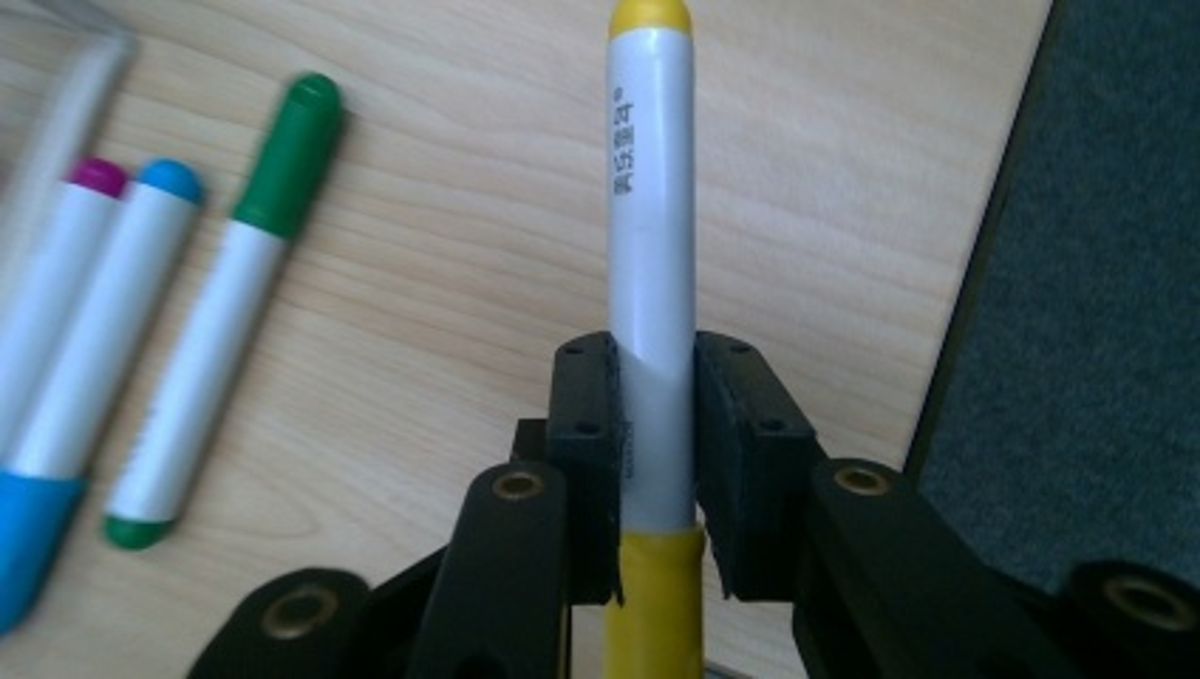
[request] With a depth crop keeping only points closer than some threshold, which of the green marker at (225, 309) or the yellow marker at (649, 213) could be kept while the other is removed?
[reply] the yellow marker
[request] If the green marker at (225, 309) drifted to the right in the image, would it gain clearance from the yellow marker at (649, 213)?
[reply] no
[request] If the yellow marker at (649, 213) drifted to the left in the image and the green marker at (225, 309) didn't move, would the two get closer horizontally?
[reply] yes
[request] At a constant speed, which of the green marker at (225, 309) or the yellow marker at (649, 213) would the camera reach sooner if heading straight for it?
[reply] the yellow marker
